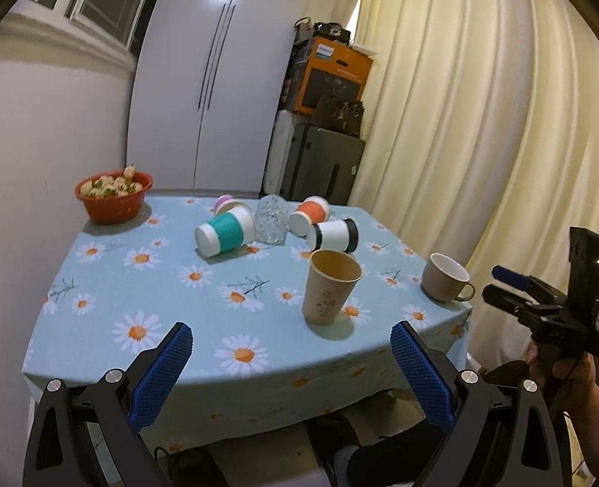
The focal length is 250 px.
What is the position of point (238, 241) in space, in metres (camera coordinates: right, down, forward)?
(-0.103, -0.004, 0.419)

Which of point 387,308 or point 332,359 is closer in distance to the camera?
point 332,359

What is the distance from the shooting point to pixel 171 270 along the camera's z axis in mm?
351

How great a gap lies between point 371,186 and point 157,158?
1.41 metres

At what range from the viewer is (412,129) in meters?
1.11

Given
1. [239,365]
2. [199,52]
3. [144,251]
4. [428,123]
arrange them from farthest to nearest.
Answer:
[199,52], [428,123], [144,251], [239,365]

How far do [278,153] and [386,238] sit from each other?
1.22 m

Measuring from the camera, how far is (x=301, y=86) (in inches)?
51.57

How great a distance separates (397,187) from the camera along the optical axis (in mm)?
1247

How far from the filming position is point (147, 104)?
119.5 cm

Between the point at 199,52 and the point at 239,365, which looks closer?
the point at 239,365

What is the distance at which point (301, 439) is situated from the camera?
0.50 m

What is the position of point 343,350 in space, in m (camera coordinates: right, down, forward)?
(0.058, 0.138, 0.301)

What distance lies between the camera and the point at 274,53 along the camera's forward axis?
4.357 feet

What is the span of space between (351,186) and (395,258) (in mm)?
1027

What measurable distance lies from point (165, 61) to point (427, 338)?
184.8 cm

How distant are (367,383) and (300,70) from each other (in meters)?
1.64

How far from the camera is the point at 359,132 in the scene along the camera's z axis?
1408 millimetres

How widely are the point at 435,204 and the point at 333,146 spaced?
0.64 metres

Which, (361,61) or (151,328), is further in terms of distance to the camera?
(361,61)

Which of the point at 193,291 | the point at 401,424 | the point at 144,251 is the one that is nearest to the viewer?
the point at 193,291

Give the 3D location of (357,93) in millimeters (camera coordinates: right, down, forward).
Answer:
(390, -999, 1414)

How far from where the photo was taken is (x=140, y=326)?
9.69 inches
